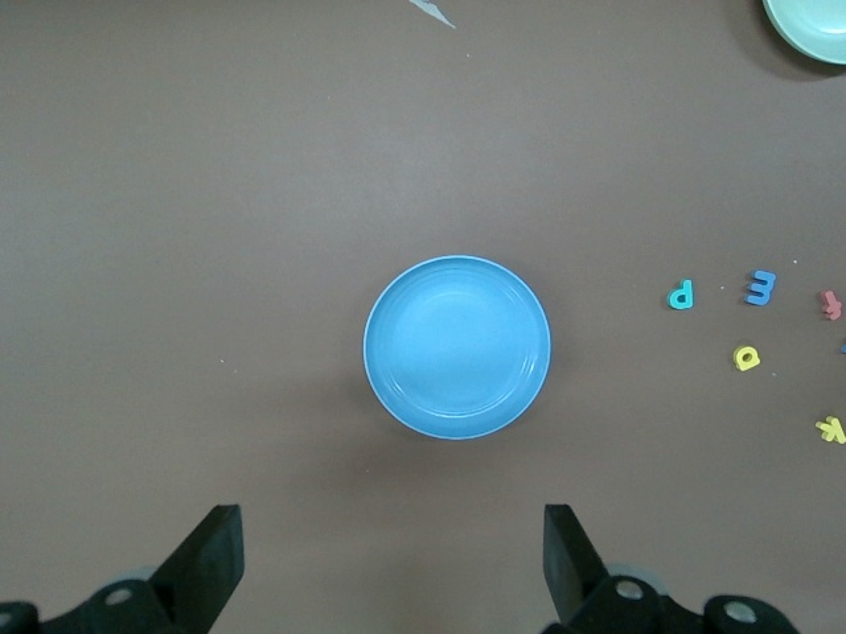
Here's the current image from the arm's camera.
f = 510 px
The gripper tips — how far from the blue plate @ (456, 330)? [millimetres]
about 399 mm

